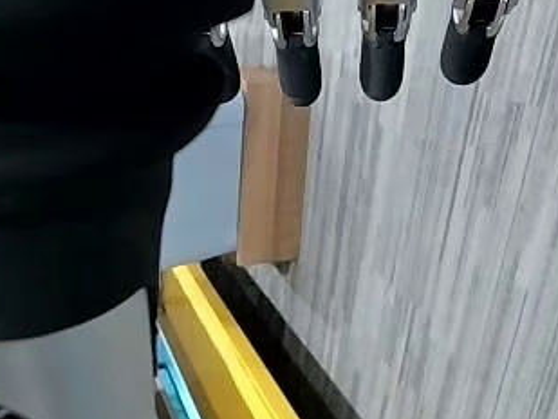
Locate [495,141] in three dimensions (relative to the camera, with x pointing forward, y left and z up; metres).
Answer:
(0.649, -0.258, 0.081)

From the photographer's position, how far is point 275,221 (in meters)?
1.056

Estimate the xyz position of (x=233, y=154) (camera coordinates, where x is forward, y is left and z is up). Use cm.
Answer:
(97.2, 7.4, 9.4)

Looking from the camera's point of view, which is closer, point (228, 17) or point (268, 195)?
point (228, 17)

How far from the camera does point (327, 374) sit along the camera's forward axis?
43.95 inches

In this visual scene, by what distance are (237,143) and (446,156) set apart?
1.240 ft

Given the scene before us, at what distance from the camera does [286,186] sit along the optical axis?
1036 mm

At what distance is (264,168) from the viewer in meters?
1.005

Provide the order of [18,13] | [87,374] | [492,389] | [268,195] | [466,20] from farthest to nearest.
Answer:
[268,195] → [492,389] → [466,20] → [87,374] → [18,13]

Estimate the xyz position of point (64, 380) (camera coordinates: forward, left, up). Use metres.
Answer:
(0.075, 0.026, -0.021)

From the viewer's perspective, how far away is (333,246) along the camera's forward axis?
101.5 centimetres

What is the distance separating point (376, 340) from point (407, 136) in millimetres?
360

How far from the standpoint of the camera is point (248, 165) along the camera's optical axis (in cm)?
98.8

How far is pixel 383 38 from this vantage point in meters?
0.161

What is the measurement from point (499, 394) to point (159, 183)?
2.493ft

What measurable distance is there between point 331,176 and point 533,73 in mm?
446

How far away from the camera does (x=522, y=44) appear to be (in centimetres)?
58.7

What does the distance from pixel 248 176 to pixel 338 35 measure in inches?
11.24

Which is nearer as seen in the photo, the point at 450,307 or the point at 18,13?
the point at 18,13

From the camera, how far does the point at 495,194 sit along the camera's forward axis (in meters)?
0.665

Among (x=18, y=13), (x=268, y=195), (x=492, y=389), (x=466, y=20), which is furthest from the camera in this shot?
(x=268, y=195)

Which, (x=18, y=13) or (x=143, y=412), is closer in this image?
(x=18, y=13)

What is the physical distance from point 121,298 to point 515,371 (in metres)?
0.720
